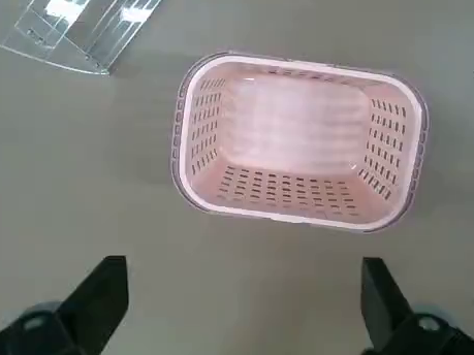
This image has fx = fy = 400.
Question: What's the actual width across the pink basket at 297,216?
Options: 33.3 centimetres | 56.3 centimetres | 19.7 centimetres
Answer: 19.7 centimetres

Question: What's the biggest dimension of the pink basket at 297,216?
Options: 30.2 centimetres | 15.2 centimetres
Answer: 30.2 centimetres

